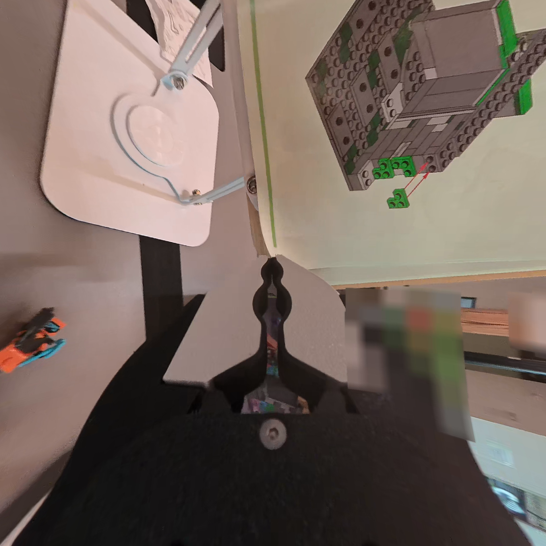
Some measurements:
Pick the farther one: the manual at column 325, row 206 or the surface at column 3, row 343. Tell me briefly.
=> I think the surface at column 3, row 343.
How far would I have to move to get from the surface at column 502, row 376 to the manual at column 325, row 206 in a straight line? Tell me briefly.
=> Straight line: 593.9 cm.
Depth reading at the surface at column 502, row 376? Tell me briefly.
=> Around 406.2 cm.
